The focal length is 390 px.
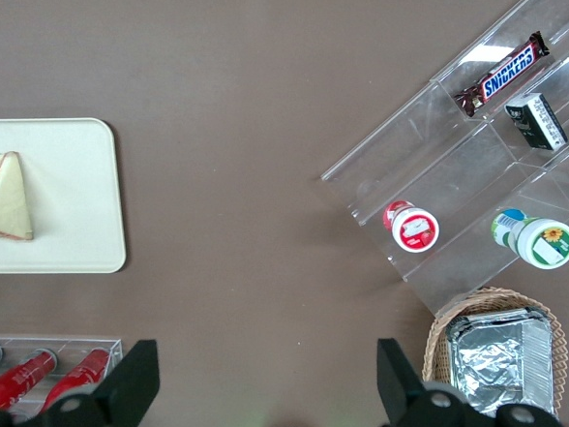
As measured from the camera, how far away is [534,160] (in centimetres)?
56.7

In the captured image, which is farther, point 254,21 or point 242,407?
point 242,407

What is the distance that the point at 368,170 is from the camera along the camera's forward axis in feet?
1.944

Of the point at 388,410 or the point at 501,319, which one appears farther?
the point at 501,319

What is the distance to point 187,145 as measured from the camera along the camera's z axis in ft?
1.968

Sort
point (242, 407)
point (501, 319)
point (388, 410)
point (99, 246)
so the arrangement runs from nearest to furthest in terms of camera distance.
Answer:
point (388, 410) → point (501, 319) → point (99, 246) → point (242, 407)

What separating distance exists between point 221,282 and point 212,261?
0.038m

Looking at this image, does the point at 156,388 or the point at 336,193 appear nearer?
the point at 156,388

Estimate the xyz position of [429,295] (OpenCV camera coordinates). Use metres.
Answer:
(0.227, 0.129, 0.599)

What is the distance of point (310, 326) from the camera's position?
65.5 centimetres

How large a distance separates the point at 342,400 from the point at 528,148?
1.697ft

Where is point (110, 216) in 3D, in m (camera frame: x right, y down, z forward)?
(-0.280, 0.005, 0.629)

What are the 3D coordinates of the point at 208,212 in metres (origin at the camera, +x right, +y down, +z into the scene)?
(-0.122, -0.002, 0.621)

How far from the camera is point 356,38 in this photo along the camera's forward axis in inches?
21.75

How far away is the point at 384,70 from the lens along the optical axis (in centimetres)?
56.0

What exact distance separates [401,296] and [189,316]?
14.18 inches

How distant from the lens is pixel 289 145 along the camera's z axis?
592 millimetres

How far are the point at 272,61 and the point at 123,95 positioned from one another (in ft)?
0.761

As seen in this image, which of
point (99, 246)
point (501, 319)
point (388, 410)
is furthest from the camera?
point (99, 246)

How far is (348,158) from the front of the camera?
0.589 metres

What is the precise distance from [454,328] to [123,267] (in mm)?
531

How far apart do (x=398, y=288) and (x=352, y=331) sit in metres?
0.108

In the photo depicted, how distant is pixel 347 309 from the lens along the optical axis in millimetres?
645
